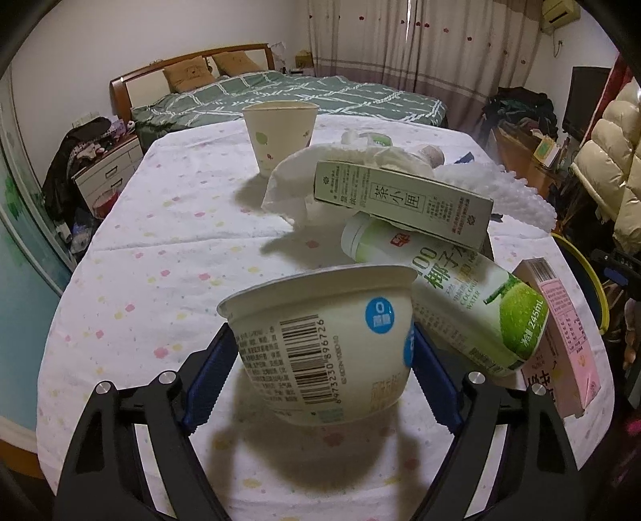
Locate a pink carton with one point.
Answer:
(561, 340)

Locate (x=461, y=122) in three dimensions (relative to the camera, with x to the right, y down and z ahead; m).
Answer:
(1.676, -1.650, 2.163)

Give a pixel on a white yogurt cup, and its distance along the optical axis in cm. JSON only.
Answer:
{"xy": [324, 340], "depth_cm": 7.2}

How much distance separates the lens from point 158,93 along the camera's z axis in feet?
4.695

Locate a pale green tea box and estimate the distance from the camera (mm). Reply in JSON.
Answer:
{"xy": [404, 200], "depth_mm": 137}

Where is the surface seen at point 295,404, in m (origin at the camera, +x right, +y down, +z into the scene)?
(-0.008, 0.048, 0.074)

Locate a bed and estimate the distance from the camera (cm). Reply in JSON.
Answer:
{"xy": [280, 96], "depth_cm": 137.1}

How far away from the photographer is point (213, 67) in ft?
5.623

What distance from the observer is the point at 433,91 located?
212.7 cm

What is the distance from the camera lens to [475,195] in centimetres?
11.1

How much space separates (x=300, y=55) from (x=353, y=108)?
101.44 inches

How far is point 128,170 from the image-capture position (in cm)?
135.9

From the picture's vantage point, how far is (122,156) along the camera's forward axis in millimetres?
1253

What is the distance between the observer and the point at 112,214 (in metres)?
0.243

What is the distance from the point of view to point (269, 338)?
0.252ft

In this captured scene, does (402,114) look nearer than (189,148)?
No

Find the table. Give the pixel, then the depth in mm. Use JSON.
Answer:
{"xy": [160, 260], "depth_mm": 191}

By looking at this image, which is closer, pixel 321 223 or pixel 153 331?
pixel 153 331

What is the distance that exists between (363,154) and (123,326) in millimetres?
228

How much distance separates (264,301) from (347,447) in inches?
3.92

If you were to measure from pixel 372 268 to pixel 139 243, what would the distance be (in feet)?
0.789

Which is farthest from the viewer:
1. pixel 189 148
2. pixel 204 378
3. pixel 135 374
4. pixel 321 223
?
pixel 189 148

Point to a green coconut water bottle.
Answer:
(452, 296)
